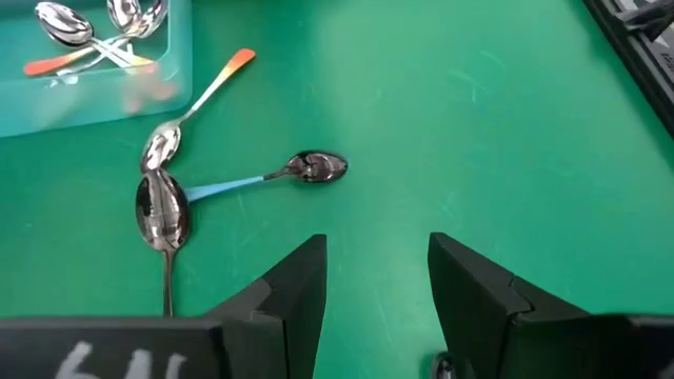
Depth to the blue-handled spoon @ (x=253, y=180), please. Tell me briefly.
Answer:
Maybe 30.6 cm.
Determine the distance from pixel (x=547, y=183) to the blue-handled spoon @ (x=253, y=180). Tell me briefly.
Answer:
Best guess: 26.8 cm.
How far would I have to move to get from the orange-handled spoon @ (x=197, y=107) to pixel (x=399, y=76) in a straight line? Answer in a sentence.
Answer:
It comes to 21.2 cm.
